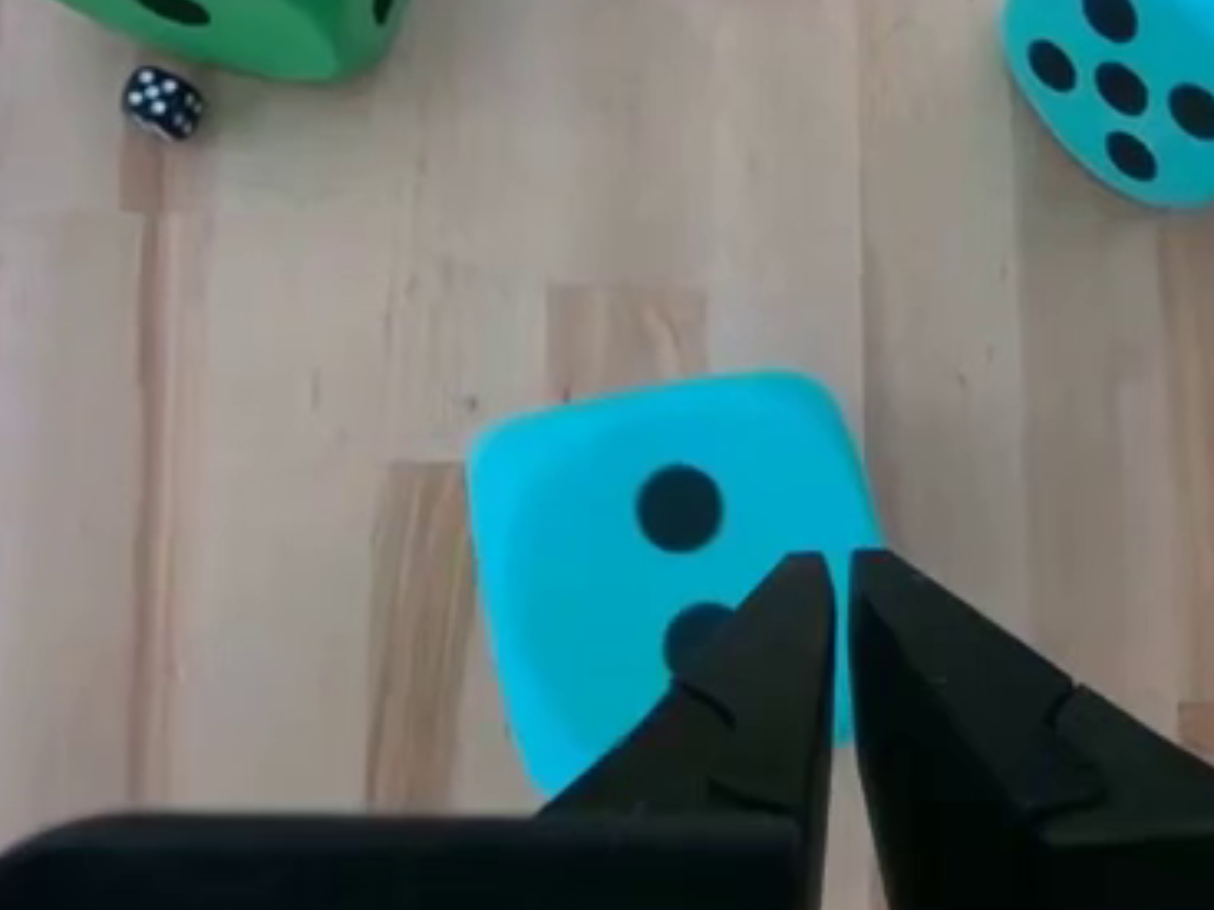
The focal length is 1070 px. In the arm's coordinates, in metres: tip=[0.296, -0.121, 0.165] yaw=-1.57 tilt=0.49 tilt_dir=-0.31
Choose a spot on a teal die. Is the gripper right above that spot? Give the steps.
Teal die: at (651, 492)
Going straight down, the gripper lands at: (718, 559)
Offset right in the picture ≈ -0.013 m
Offset up in the picture ≈ 0.013 m
Picture right, in the arm's axes = (cos(yaw), sin(yaw)) = (cos(-1.57), sin(-1.57)) = (0.001, -1.000)
Picture up, in the arm's axes = (-sin(yaw), cos(yaw)) = (1.000, 0.001)
Move = offset right * picture right + offset up * picture up = -0.013 * (0.001, -1.000) + 0.013 * (1.000, 0.001) = (0.013, 0.013) m
Goal = tip + move = (0.296, -0.121) + (0.013, 0.013) = (0.309, -0.108) m
Distance to move = sqrt(0.013^2 + 0.013^2) = 0.018 m
Lined up (within 0.02 m)? 0.018 < 0.02, so yes
